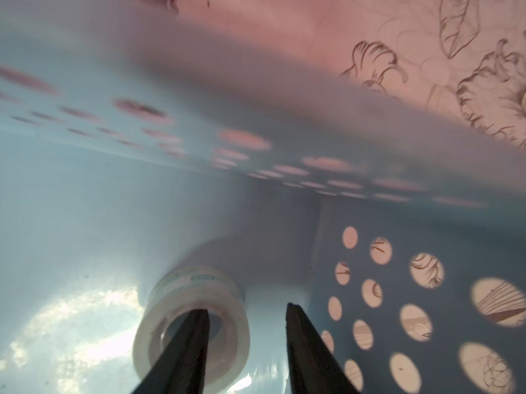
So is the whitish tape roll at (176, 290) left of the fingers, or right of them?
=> left
